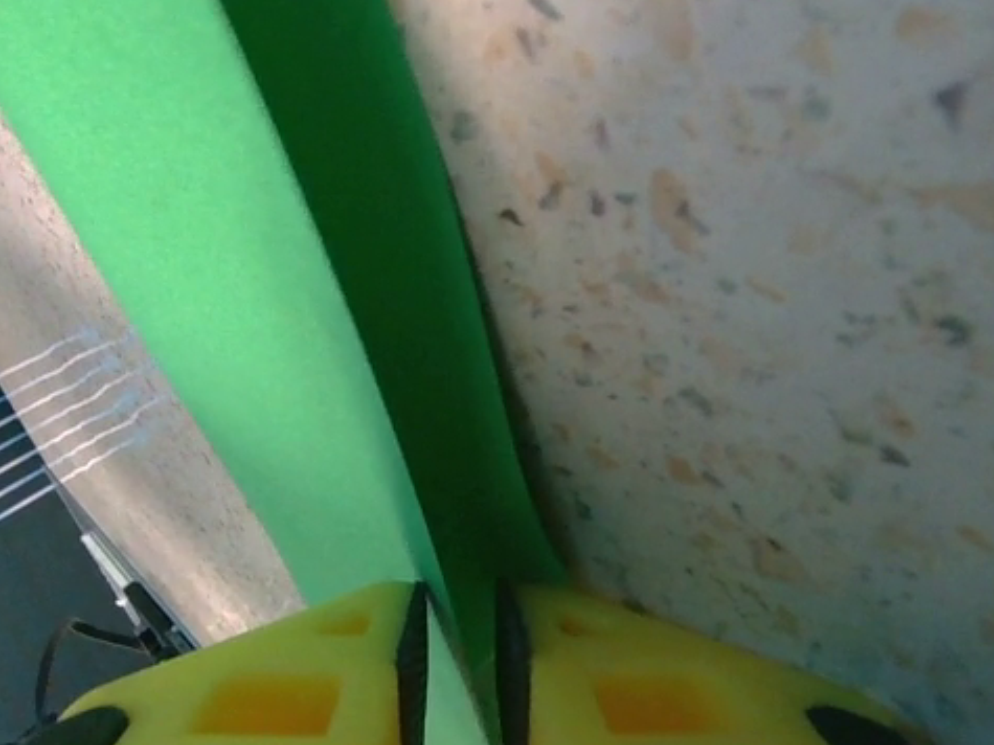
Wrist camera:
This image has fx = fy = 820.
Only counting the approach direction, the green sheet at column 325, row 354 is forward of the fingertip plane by 1 centimeter.
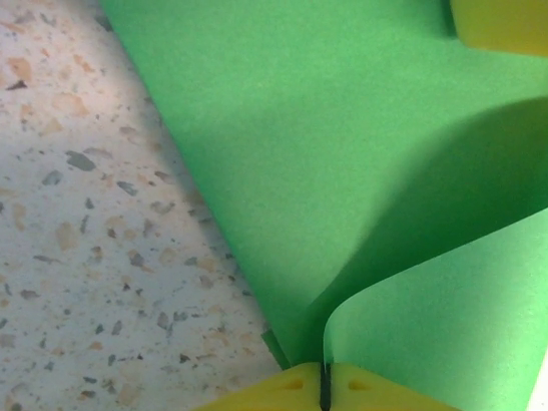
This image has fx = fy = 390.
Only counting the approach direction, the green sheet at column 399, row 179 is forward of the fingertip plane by 2 centimeters.
